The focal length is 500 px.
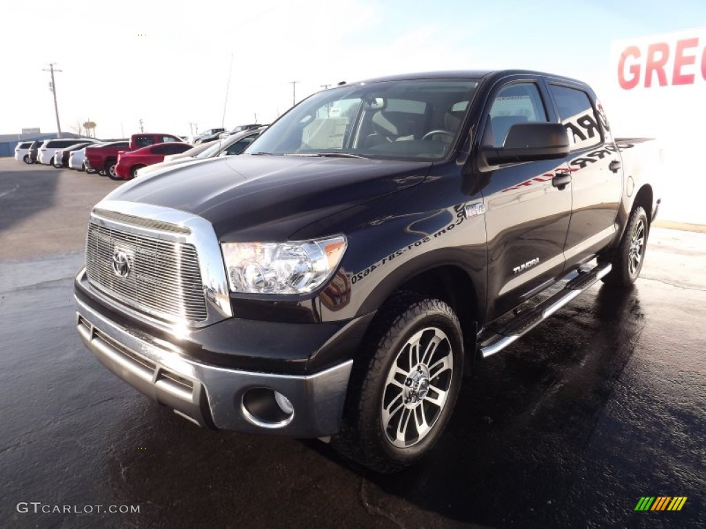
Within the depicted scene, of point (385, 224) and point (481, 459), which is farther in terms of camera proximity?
point (481, 459)

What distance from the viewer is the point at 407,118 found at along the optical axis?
9.92ft

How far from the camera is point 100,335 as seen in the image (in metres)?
2.46

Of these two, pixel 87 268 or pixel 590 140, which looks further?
pixel 590 140

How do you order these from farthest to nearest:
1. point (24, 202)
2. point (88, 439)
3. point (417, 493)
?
point (24, 202), point (88, 439), point (417, 493)

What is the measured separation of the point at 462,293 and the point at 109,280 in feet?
5.93

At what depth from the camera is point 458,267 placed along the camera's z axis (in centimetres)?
247

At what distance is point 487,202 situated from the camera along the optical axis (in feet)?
8.57

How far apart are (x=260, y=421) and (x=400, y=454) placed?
713 mm

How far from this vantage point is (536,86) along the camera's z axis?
346 centimetres

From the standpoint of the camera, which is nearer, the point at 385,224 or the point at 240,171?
the point at 385,224

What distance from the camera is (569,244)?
358 centimetres

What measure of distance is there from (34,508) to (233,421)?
1021 millimetres

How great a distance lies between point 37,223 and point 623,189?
32.6 feet

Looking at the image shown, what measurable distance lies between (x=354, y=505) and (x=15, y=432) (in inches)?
75.3

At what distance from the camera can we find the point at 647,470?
2381 mm

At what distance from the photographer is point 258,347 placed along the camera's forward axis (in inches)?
73.4

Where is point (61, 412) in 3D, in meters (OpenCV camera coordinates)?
(-1.70, 0.86, 2.88)

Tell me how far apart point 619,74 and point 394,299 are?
10.4 metres

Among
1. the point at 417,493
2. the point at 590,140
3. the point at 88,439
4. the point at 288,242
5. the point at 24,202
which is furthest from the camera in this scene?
the point at 24,202

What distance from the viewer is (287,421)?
6.40ft

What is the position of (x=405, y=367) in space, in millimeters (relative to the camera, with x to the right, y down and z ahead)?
(241, 477, 2291)

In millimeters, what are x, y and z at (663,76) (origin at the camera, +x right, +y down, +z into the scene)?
(5958, -3604, 9500)
